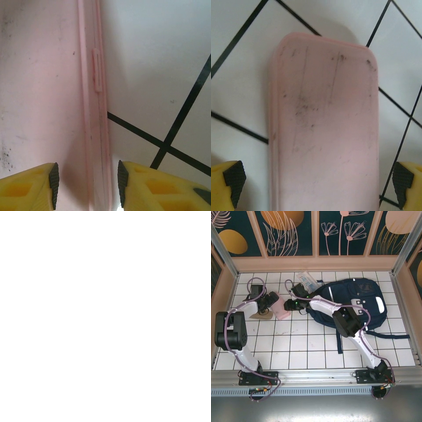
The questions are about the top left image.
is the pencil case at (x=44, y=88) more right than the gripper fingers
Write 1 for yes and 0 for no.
0

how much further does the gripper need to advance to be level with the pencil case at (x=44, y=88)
Approx. 3.7 cm.

